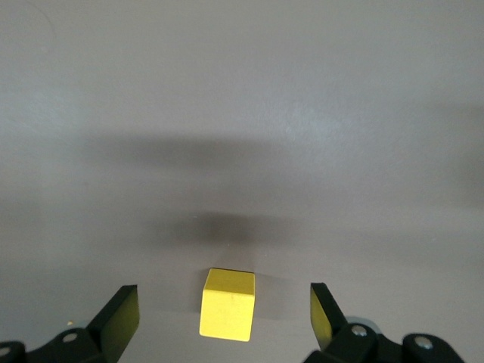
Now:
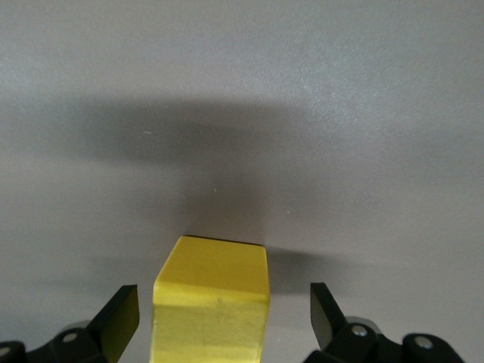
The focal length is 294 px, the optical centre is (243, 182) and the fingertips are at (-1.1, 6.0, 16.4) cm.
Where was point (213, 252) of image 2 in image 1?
[228, 276]
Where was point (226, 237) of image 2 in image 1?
[234, 268]
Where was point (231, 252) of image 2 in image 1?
[237, 276]
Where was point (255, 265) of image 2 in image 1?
[249, 283]
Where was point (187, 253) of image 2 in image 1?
[215, 277]
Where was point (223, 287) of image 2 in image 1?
[234, 291]
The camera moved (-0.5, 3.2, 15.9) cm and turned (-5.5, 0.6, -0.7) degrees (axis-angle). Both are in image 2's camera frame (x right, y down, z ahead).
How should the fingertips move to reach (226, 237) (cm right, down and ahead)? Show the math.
Match in image 1: (234, 268)
Lens distortion: small
Without the rotation = (234, 268) rotated by (5.5, -0.6, 0.7) degrees = (230, 238)
Disparity in x = 230 - 226 = 4 px, too small to triangulate
Estimated depth ≈ 16.6 cm
Right of the camera = (x - centre x) · depth / focal length = (226 - 243) · 16.6 / 294 = -1.0 cm
Down from the camera = (y - centre y) · depth / focal length = (237 - 182) · 16.6 / 294 = 3.1 cm
From the fingertips = (right, down, depth) - fingertips = (-1.0, 3.1, 16.6) - (-1.1, 6.0, 16.4) = (0.1, -2.9, 0.2) cm
Between the fingers? no
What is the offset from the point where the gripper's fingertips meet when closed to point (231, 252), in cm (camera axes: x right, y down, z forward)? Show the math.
Match in image 1: (237, 276)
Lens distortion: small
Without the rotation = (237, 276) rotated by (5.5, -0.6, 0.7) degrees = (233, 246)
Disparity in y = 246 - 252 = -6 px, too small to triangulate
Estimated depth ≈ 15.4 cm
Right of the camera = (x - centre x) · depth / focal length = (231 - 243) · 15.4 / 294 = -0.6 cm
Down from the camera = (y - centre y) · depth / focal length = (252 - 182) · 15.4 / 294 = 3.7 cm
From the fingertips = (right, down, depth) - fingertips = (-0.6, 3.7, 15.4) - (-1.1, 6.0, 16.4) = (0.5, -2.3, -1.0) cm
Between the fingers? no
